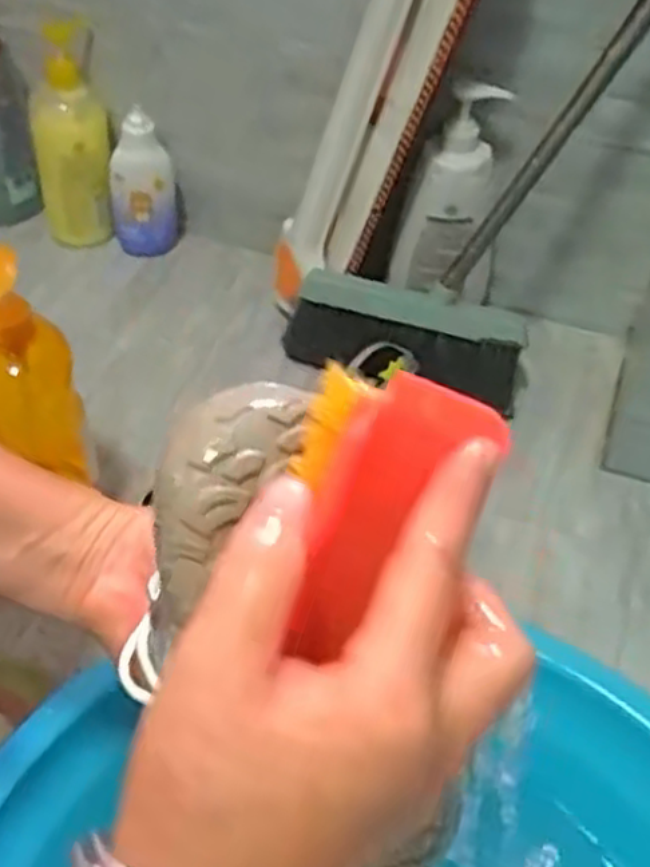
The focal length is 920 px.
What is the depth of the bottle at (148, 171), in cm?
107.4
